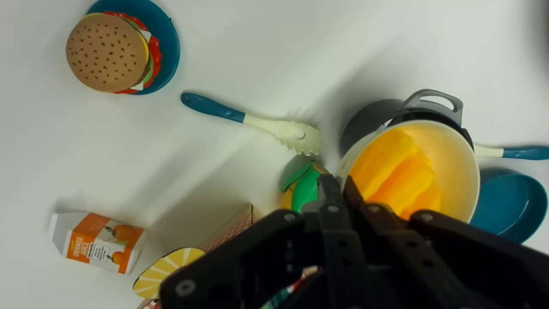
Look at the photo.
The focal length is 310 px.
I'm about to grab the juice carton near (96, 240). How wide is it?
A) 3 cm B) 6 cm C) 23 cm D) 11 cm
B
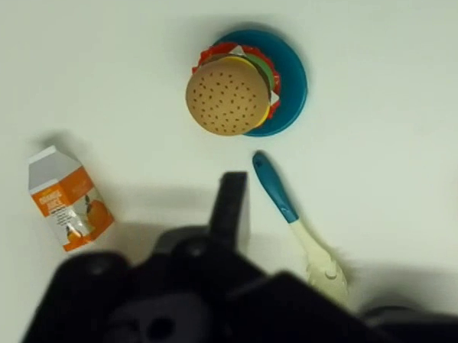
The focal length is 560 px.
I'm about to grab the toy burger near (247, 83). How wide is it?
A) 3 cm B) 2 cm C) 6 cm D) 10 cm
D
